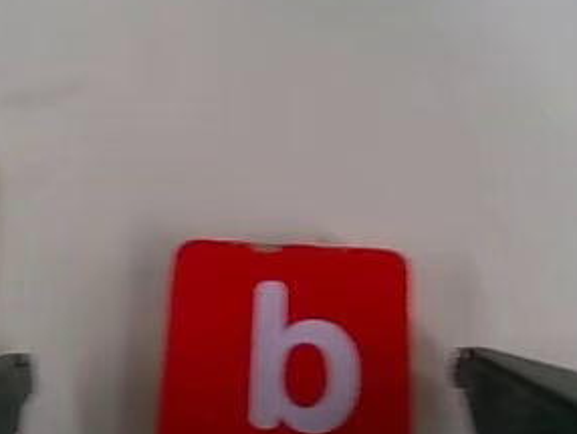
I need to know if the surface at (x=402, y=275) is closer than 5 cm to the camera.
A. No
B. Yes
A. No
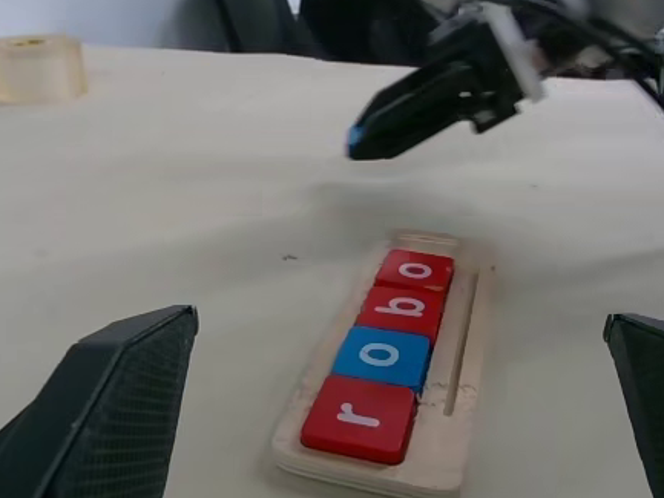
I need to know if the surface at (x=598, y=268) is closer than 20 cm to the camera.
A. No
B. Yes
A. No
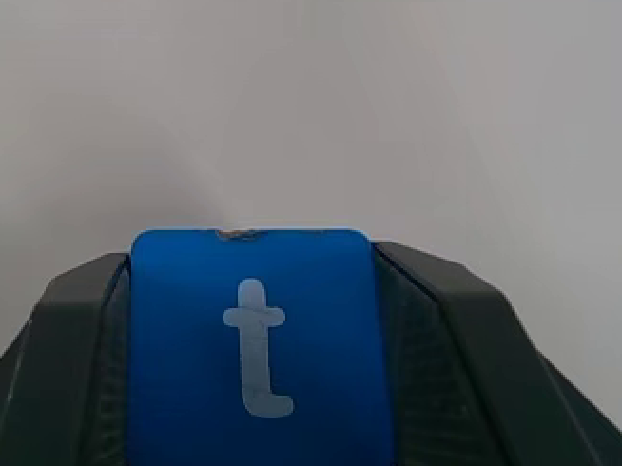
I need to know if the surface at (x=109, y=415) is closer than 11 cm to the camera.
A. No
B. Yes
B. Yes
